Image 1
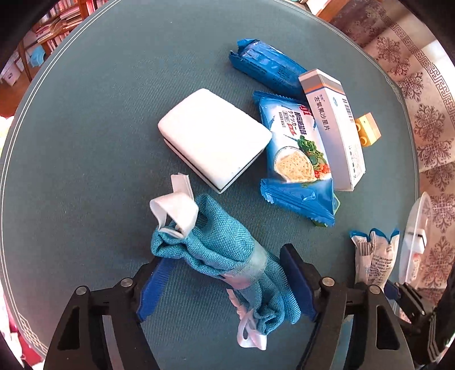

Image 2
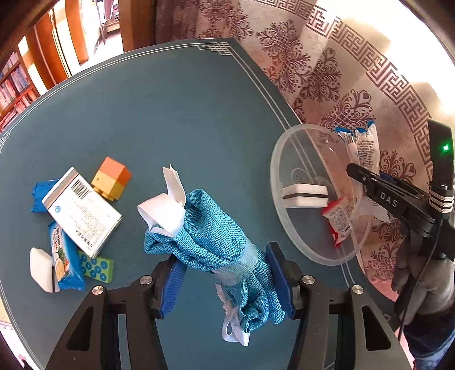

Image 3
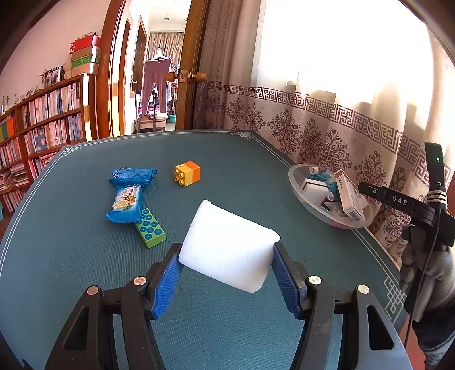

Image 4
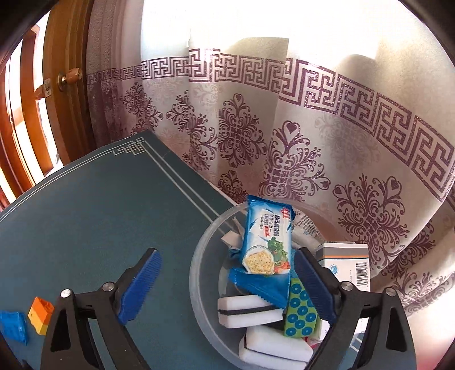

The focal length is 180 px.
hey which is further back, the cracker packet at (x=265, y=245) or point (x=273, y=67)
Point (x=273, y=67)

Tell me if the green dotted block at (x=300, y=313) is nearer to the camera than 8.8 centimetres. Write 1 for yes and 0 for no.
0

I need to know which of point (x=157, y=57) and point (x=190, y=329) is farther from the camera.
Point (x=157, y=57)

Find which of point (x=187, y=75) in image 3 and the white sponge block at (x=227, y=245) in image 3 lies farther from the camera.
Point (x=187, y=75) in image 3

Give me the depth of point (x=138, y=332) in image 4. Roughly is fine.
13 centimetres

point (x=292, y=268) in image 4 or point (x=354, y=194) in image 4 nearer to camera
Point (x=292, y=268) in image 4

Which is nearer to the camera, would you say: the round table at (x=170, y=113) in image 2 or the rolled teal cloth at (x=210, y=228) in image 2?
The rolled teal cloth

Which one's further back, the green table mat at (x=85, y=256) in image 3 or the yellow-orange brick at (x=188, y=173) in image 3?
The yellow-orange brick

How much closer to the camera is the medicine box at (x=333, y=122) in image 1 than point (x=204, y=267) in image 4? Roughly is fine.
6 centimetres

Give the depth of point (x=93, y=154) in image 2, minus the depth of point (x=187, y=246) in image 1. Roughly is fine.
11 centimetres

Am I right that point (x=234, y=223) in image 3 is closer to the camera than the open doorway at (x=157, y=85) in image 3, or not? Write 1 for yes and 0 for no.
1

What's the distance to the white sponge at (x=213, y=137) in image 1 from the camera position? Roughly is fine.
10 centimetres

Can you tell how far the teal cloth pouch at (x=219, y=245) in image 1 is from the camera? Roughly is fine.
9 centimetres

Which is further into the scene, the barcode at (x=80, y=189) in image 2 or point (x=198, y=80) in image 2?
Point (x=198, y=80) in image 2

